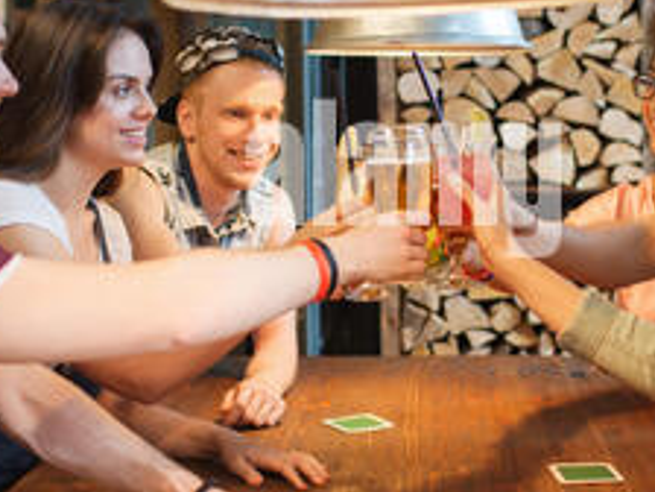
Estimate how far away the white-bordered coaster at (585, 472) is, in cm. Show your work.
Endpoints: (550, 473), (619, 472)
Actual span ≈ 9.8 cm
Span in pixels = √((619 − 550)² + (473 − 472)²) = 69 px
Focal length ≈ 1150 px
Depth = focal length × actual span / span in pixels = 1150 × 9.8 / 69 = 163.3 cm
